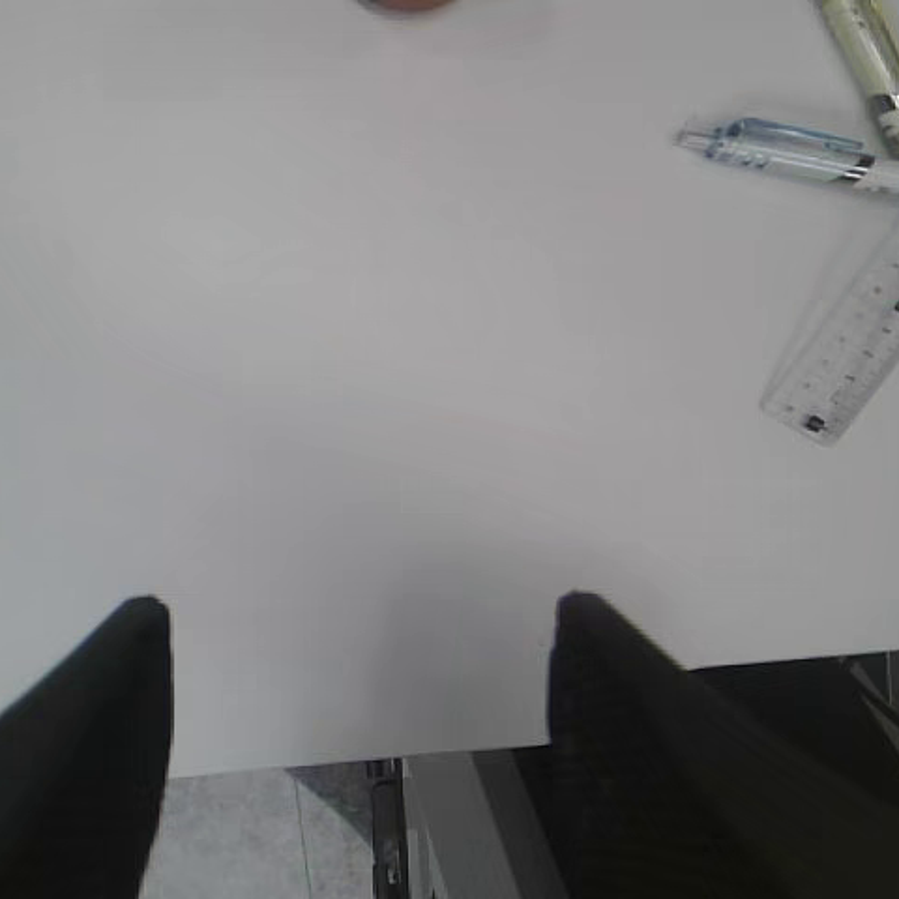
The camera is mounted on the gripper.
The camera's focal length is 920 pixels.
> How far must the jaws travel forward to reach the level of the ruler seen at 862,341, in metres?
0.221 metres.
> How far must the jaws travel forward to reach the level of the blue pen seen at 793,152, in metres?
0.236 metres.
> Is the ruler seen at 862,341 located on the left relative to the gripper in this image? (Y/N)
N.
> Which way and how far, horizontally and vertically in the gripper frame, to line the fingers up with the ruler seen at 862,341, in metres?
Right: 0.182 metres; down: 0.021 metres.
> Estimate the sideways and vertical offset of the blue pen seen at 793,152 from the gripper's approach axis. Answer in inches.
Right: 6.0 inches; up: 1.7 inches.
